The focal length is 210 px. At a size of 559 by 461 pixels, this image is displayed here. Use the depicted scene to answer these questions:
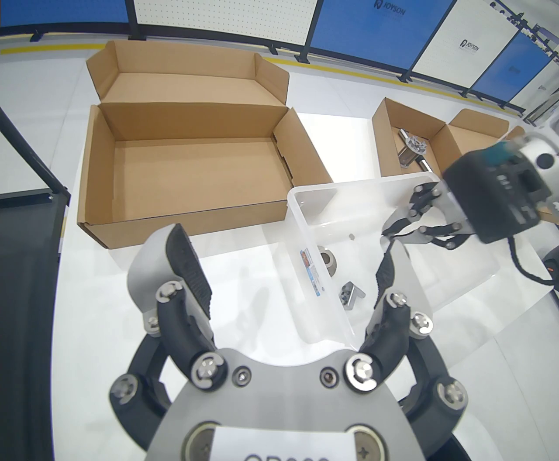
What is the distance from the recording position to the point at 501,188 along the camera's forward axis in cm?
13.6

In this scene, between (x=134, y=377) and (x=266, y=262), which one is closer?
(x=134, y=377)

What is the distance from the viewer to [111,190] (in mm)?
299

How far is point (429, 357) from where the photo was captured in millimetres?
73

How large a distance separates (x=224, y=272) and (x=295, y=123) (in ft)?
0.94

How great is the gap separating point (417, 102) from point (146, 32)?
95.64 inches

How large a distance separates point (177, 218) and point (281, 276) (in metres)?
0.16

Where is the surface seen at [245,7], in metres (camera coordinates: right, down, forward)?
(-0.214, -1.625, 1.400)

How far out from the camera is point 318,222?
0.37 m

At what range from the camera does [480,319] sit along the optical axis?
1.142 feet

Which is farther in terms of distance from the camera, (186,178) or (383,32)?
(383,32)

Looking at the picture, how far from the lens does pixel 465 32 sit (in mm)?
1797

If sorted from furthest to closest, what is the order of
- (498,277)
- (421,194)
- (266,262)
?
(498,277) → (266,262) → (421,194)

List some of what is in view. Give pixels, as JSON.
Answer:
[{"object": "bin", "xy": [305, 218]}]

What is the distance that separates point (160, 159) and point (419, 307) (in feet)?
1.31

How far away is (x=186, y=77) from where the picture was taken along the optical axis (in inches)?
17.23

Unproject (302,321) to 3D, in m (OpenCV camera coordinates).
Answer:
(0.038, 0.123, 0.285)

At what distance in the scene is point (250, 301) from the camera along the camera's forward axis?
0.28 metres
